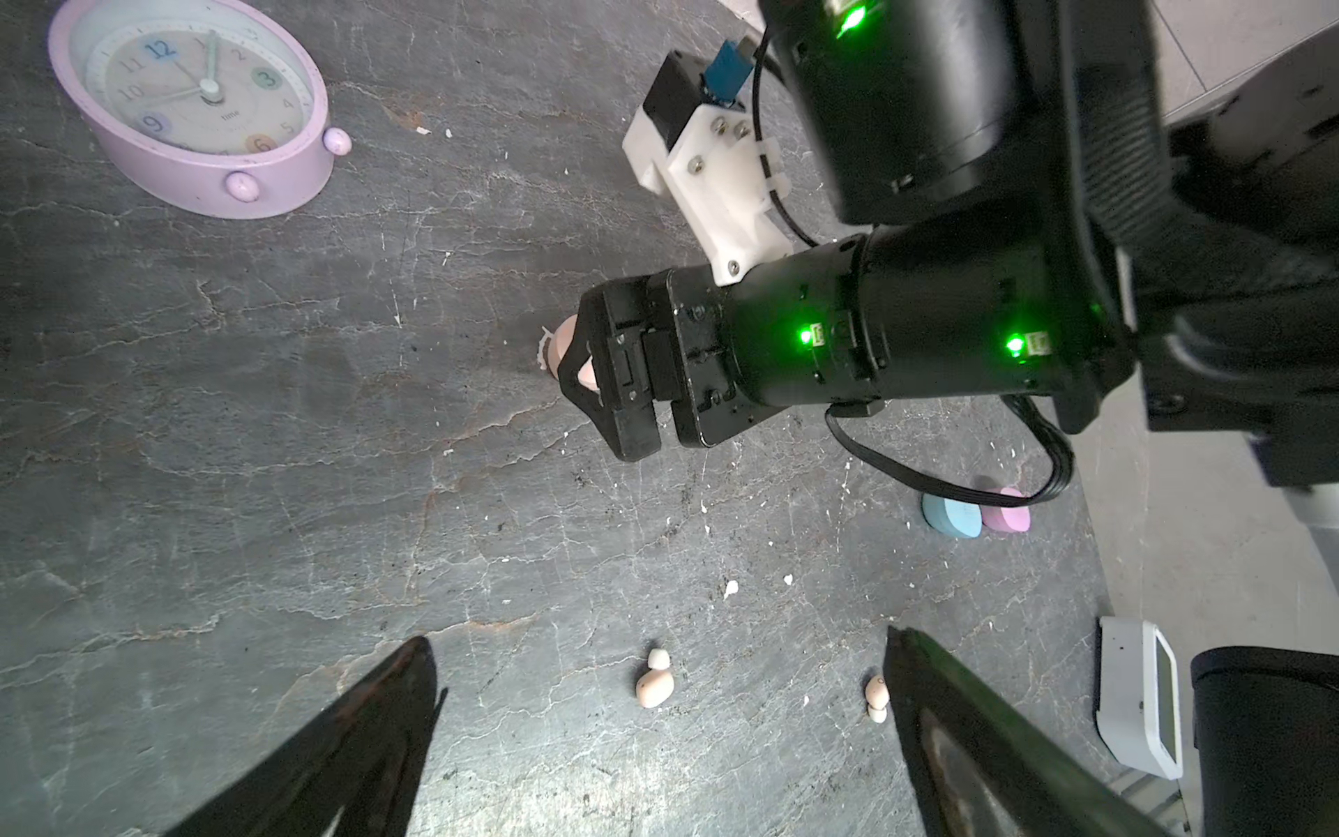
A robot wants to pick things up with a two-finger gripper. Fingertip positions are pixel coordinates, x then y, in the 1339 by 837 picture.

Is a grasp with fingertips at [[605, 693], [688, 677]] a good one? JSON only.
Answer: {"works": true}

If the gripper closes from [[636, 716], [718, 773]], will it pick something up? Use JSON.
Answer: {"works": false, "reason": "misses"}

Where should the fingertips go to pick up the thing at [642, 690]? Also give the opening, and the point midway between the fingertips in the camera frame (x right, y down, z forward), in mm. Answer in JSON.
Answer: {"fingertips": [[651, 627], [651, 727]], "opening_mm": 47, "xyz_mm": [-10, 146, 261]}

